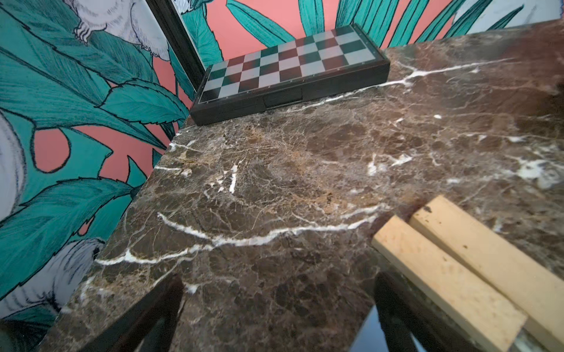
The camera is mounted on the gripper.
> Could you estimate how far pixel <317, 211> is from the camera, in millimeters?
Around 182 mm.
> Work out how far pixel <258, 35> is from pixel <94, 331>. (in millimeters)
Around 444 mm.
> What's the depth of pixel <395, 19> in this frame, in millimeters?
Around 328 mm.
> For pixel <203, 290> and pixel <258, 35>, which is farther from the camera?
Pixel <258, 35>.
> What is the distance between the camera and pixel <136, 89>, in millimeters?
Around 322 mm.
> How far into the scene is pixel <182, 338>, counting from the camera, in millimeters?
Around 147 mm.
